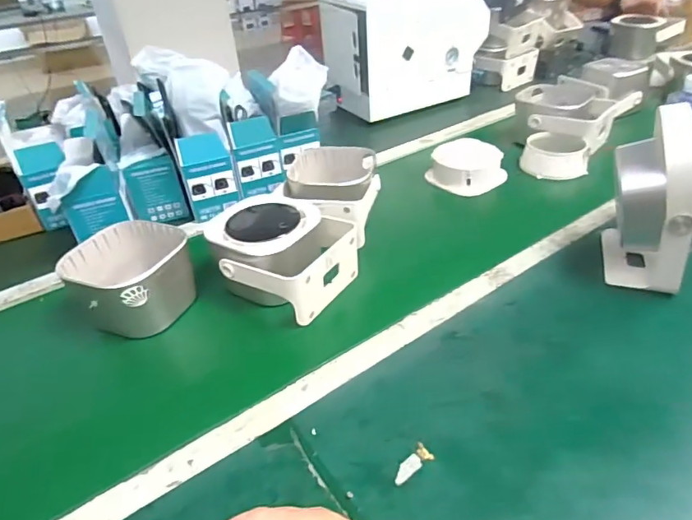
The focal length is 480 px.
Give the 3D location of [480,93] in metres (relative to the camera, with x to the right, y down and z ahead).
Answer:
(0.394, -0.485, 1.407)

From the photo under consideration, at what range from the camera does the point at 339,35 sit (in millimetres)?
1158

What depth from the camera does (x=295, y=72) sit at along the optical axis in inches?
35.41

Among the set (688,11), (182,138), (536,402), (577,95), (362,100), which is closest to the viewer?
(536,402)

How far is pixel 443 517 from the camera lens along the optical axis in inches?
16.72

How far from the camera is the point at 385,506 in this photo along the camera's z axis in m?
0.439

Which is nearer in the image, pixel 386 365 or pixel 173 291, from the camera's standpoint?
pixel 386 365

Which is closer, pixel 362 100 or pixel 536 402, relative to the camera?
pixel 536 402

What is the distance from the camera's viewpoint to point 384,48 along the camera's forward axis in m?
1.135

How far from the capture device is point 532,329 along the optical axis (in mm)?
613

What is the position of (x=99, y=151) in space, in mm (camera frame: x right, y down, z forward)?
(-378, -165, 759)

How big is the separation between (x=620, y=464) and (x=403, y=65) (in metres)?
0.999

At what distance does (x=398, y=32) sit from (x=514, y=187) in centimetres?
46.5

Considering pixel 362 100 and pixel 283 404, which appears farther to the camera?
pixel 362 100

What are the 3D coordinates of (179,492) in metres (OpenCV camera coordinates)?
(-0.161, 0.225, 0.469)

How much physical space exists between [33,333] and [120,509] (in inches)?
16.54

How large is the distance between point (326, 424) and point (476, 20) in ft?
3.637

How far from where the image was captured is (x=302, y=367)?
66.0 centimetres

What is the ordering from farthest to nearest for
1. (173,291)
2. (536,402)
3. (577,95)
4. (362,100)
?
1. (362,100)
2. (577,95)
3. (173,291)
4. (536,402)

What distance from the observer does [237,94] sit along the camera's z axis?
2.943 ft

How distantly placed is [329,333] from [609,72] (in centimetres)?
99.1

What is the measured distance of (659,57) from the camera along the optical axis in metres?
1.280

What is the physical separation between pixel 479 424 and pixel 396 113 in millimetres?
911
